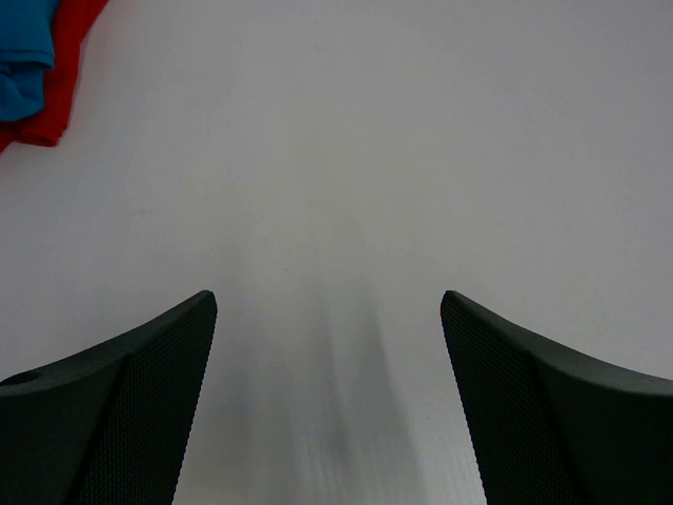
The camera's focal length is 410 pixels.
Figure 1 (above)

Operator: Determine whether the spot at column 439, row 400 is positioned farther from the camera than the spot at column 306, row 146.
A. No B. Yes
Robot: A. No
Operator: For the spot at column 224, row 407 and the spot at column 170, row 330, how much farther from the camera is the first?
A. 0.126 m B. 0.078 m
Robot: B. 0.078 m
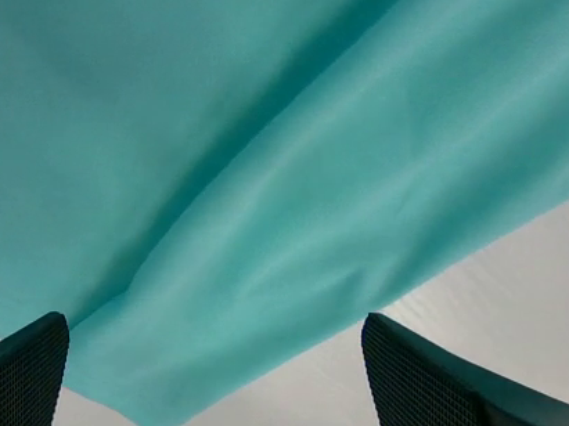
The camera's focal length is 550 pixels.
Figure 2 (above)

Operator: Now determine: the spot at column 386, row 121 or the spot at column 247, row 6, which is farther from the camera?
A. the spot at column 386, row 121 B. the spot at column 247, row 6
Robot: A. the spot at column 386, row 121
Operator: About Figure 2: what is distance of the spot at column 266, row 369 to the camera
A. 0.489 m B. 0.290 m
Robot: B. 0.290 m
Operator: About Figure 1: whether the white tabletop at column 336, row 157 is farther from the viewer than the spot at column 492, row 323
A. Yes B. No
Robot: A. Yes
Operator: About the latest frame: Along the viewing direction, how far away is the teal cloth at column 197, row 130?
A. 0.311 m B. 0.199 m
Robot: B. 0.199 m
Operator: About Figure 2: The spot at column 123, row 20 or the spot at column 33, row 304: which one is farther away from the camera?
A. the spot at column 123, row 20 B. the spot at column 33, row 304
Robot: B. the spot at column 33, row 304
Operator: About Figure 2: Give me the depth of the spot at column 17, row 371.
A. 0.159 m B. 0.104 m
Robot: B. 0.104 m
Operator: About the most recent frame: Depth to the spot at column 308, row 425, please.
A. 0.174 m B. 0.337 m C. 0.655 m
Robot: B. 0.337 m
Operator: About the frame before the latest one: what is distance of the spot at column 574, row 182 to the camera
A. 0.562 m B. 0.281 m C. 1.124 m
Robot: B. 0.281 m
